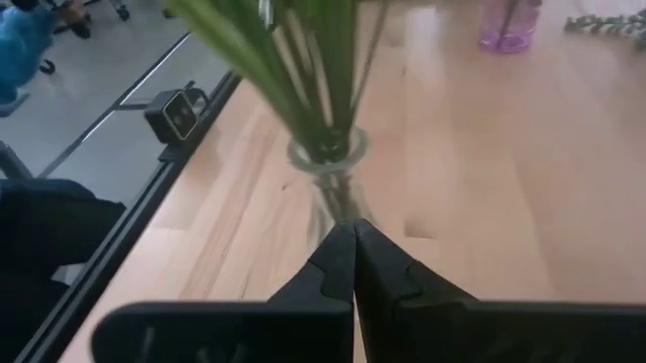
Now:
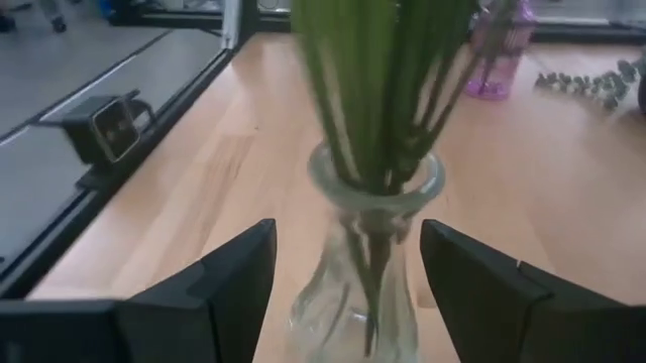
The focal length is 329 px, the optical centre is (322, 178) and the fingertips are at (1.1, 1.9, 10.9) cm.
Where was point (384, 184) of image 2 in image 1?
[334, 153]
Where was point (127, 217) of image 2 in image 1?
[195, 181]
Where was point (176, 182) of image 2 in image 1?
[228, 152]
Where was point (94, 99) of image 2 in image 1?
[163, 93]
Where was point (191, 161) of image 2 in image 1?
[238, 135]
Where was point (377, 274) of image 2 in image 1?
[343, 214]
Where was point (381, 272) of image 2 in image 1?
[346, 211]
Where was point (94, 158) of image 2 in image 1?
[168, 139]
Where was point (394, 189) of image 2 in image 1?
[341, 155]
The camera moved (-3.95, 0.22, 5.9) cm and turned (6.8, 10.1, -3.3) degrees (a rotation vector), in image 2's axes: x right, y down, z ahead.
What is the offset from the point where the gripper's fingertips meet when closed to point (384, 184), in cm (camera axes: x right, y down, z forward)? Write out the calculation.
In image 1: (334, 153)
Lens distortion: small
With the camera's turn undone = (334, 153) rotated by (-6.8, -10.1, 3.3) degrees = (276, 191)
Shift in x = 276 - 384 = -108 px
Pixels from centre = 276 - 322 = -46 px
Depth = (focal length · move right - pixels from centre · move ahead) / shift = (329 · (-3.95) - (-46) · 5.9) / (-108) = (-1299.55 - (-271.4)) / (-108) = -1028.15 / (-108) = 9.5 cm
Right of the camera = (x - centre x) · depth / focal length = (384 - 322) · 9.5 / 329 = 1.8 cm
Down from the camera = (y - centre y) · depth / focal length = (184 - 178) · 9.5 / 329 = 0.2 cm
From the fingertips = (right, down, depth) - fingertips = (1.8, 0.2, 9.5) - (1.1, 1.9, 10.9) = (0.7, -1.7, -1.4) cm
Between the fingers? no
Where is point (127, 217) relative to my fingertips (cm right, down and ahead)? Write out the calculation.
In image 1: (195, 181)
Lens distortion: small
With the camera's turn undone = (195, 181) rotated by (-6.8, -10.1, 3.3) degrees = (120, 213)
Shift in x = 120 - 127 = -7 px, too small to triangulate
Depth by eye ≈ 24.4 cm
Right of the camera = (x - centre x) · depth / focal length = (127 - 322) · 24.4 / 329 = -14.5 cm
Down from the camera = (y - centre y) · depth / focal length = (217 - 178) · 24.4 / 329 = 2.9 cm
From the fingertips = (right, down, depth) - fingertips = (-14.5, 2.9, 24.4) - (1.1, 1.9, 10.9) = (-15.6, 1.0, 13.5) cm
Between the fingers? no
